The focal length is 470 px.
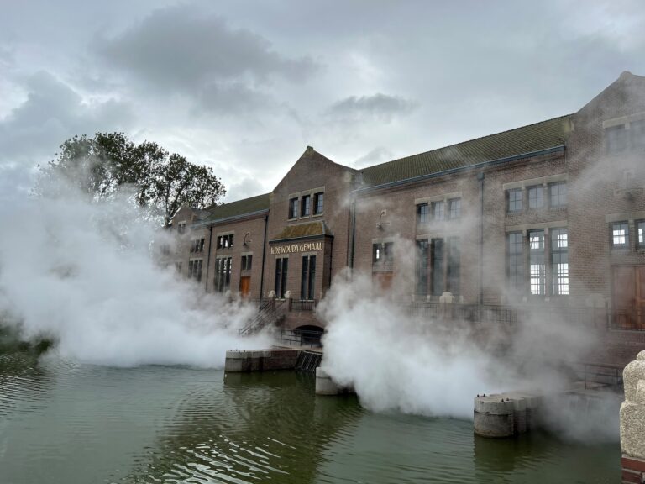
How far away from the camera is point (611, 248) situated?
49.5 feet

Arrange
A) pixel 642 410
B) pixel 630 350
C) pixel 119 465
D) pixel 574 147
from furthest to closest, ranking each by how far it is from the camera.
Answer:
pixel 574 147
pixel 630 350
pixel 119 465
pixel 642 410

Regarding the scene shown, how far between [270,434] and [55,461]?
432cm

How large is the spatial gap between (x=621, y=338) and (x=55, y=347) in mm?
23623

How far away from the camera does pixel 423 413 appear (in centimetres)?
1327

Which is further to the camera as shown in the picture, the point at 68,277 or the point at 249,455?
the point at 68,277

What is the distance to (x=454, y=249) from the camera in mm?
19953

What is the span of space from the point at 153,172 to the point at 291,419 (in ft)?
119

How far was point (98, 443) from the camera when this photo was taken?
9469 mm

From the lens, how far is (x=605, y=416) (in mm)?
11102

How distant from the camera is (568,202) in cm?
1636

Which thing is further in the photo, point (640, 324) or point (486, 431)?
point (640, 324)

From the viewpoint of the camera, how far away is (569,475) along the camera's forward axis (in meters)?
8.77

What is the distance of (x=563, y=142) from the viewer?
16.8 metres

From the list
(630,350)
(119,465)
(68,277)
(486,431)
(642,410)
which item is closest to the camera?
(642,410)

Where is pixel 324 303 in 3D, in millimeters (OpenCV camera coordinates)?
(110, 3229, 24750)

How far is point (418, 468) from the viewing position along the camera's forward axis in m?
8.91

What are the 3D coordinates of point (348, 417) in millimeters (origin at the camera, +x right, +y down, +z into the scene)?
(702, 4797, 12961)

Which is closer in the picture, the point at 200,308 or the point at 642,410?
the point at 642,410

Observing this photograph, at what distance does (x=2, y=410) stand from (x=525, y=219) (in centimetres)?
1732

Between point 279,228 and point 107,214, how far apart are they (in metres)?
10.8

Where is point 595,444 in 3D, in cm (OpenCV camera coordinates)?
(624, 463, 1084)

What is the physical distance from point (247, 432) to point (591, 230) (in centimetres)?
1253
